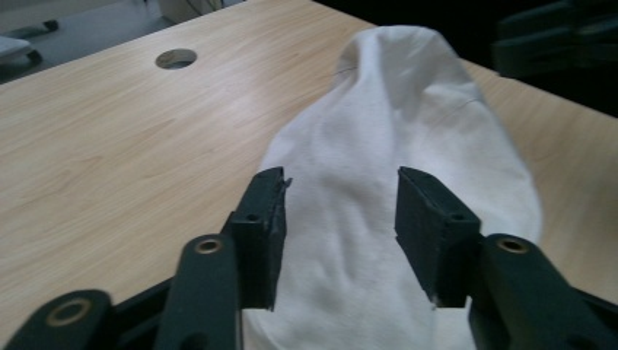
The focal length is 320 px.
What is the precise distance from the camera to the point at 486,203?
0.24m

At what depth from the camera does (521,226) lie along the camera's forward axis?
0.735 feet

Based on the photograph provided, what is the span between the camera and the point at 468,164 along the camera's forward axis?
257mm

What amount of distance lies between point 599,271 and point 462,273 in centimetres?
21.9

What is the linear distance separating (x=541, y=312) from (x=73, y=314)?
76 millimetres

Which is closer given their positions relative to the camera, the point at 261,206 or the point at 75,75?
the point at 261,206

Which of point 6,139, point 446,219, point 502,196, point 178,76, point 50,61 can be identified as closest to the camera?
point 446,219

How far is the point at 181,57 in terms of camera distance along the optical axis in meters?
0.39

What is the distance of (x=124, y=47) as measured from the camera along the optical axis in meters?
0.41

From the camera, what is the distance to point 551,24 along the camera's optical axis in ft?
0.65

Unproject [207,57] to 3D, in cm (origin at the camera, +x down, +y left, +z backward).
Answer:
(-14.5, 12.5, -38.8)

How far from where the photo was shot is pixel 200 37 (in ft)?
1.39

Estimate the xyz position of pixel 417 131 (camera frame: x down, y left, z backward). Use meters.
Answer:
(-0.038, -0.095, -0.276)

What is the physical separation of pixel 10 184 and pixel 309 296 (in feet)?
0.84

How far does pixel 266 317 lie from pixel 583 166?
0.30 meters

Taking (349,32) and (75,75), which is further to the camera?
(349,32)

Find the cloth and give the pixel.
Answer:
(394, 153)

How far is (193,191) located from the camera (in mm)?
251
